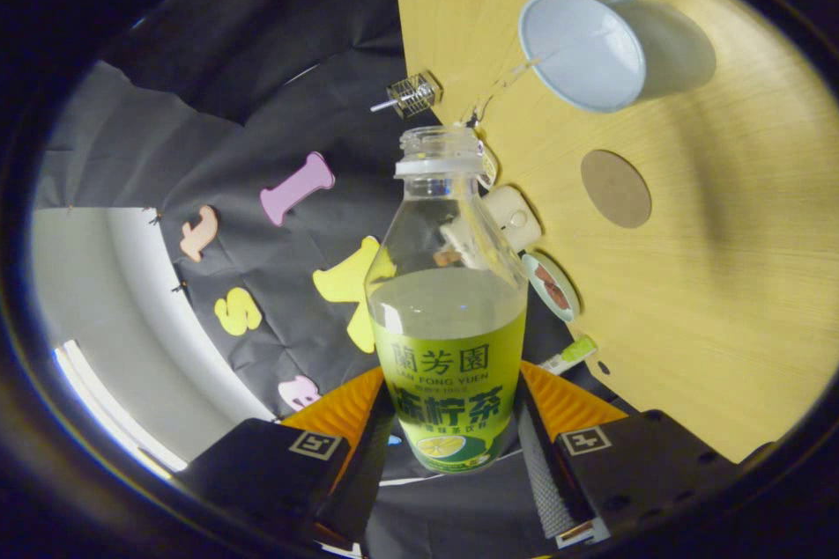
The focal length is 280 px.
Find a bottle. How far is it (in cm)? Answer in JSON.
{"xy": [444, 280], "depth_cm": 8.5}
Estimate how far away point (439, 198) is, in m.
0.093
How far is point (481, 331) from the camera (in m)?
0.083
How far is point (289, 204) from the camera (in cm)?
82.5
